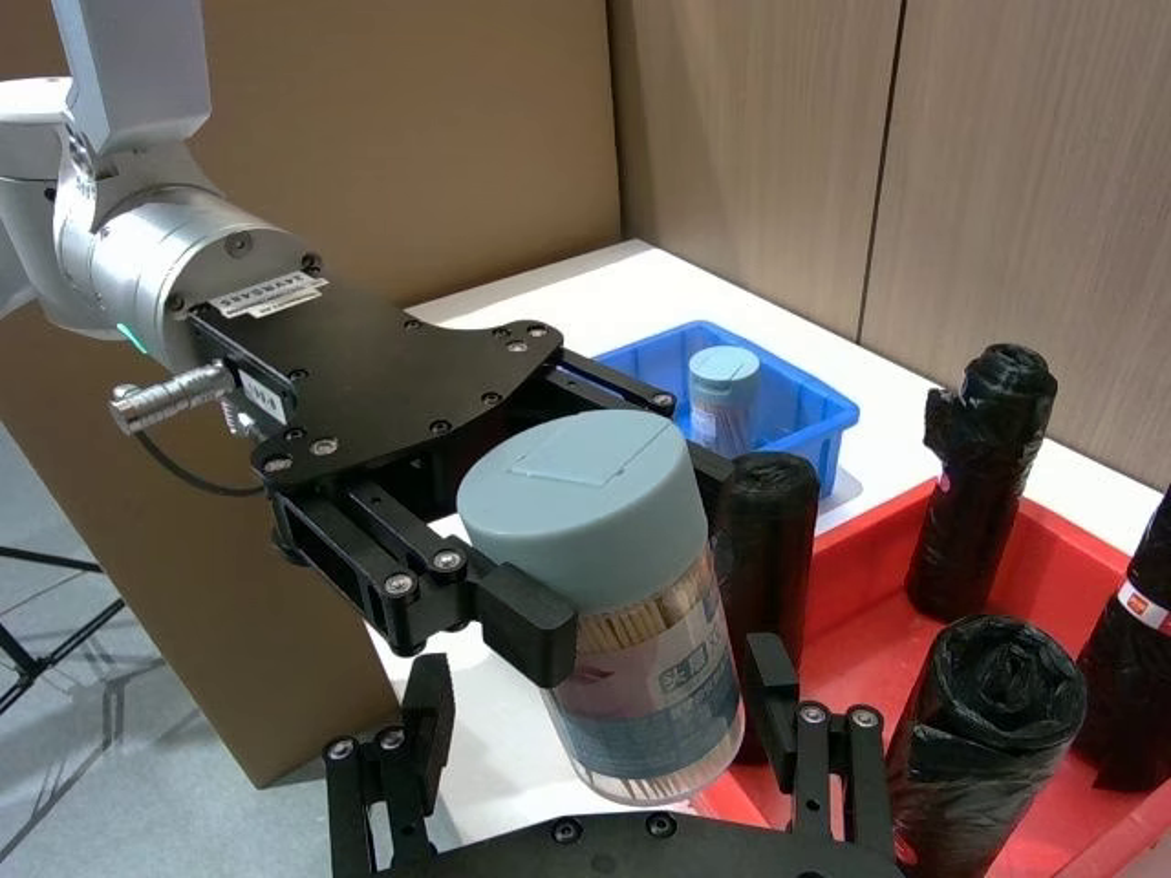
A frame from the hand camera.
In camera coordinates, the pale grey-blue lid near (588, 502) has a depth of five inches.
